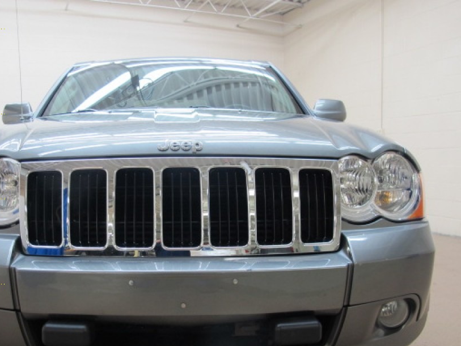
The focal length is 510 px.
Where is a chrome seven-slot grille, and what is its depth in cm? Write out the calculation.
Position in the image: (181, 206)
Edges: (21, 206), (337, 206)
Apparent size = 337 - 21 = 316 px
Real size ≈ 110.2 cm
Depth = focal length * real size / apparent size = 510 * 110.2 / 316 = 177.9 cm
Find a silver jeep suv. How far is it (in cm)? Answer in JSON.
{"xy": [176, 233], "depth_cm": 176.7}
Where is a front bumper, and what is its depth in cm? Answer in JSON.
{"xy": [176, 302], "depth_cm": 164.6}
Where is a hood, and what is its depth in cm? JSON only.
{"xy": [175, 126], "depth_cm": 197.7}
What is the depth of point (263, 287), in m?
1.660
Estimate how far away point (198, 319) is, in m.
1.684
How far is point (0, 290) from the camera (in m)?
1.678
